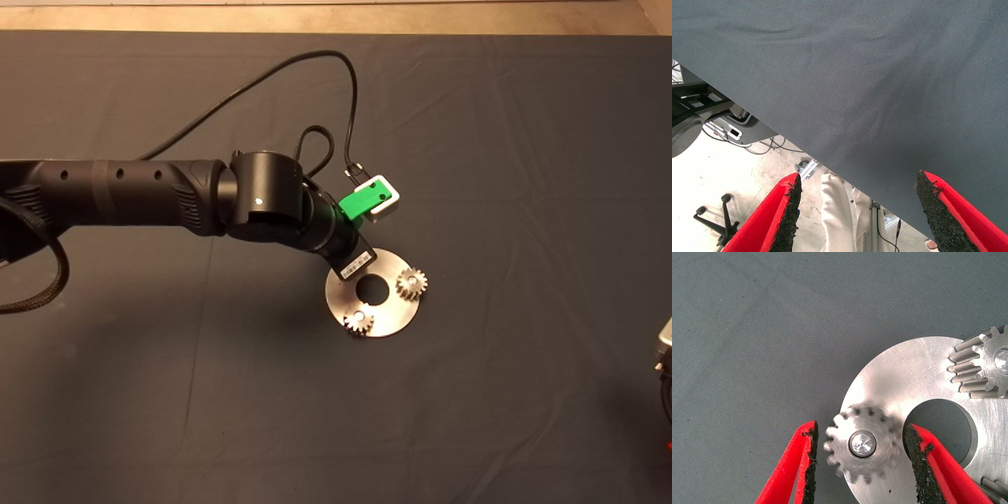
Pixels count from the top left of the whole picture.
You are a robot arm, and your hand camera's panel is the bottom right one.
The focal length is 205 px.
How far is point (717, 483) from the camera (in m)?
0.139
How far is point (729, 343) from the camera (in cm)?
14.9
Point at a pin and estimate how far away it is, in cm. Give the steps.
Pixel: (861, 443)
Edge pixels: (848, 444), (876, 444)
Size in the image = 876 - 848 = 28 px
True size: about 1.5 cm
Distance from the camera = focal length * true size / size in the image = 205 * 1.5 / 28 = 11.0 cm
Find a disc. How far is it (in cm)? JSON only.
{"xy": [908, 378], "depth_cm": 13.7}
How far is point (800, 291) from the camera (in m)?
0.152
